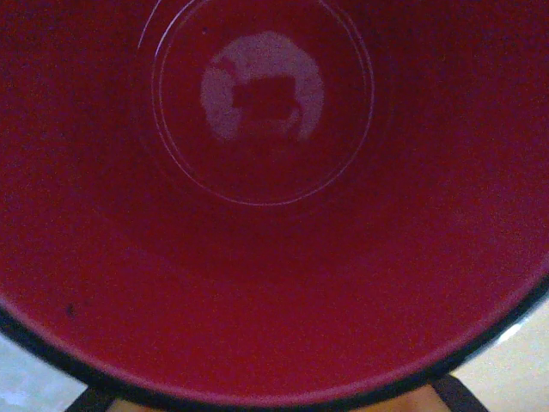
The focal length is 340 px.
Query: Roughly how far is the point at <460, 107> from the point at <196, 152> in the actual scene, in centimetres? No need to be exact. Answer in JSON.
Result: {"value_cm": 8}
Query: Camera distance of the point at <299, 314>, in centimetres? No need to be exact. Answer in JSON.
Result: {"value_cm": 7}
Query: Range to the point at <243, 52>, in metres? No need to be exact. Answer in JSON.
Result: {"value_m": 0.11}
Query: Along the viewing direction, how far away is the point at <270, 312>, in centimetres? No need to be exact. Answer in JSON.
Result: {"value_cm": 7}
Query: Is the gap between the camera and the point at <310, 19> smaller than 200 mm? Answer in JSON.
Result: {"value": true}
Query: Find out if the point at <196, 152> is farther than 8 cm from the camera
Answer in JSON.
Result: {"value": true}
